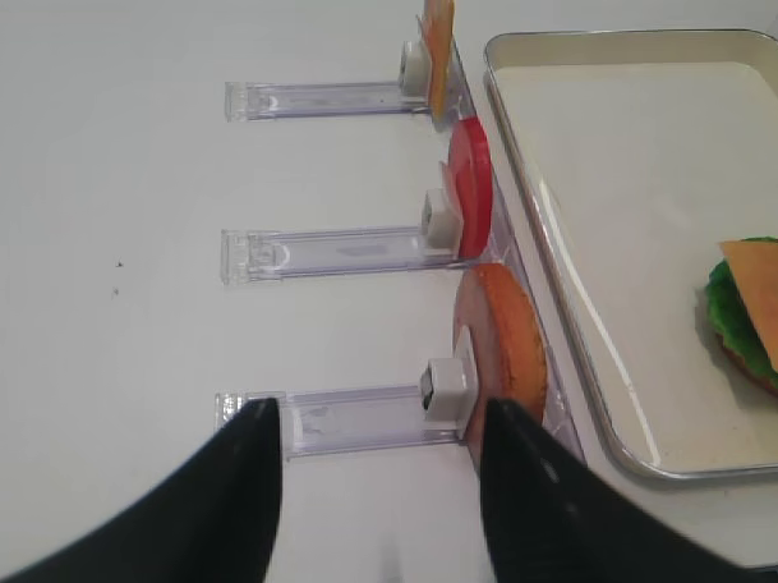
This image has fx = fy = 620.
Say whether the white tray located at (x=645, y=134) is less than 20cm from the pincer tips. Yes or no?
No
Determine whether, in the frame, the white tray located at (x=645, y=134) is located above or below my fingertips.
Above
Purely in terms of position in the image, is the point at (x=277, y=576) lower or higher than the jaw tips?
Lower
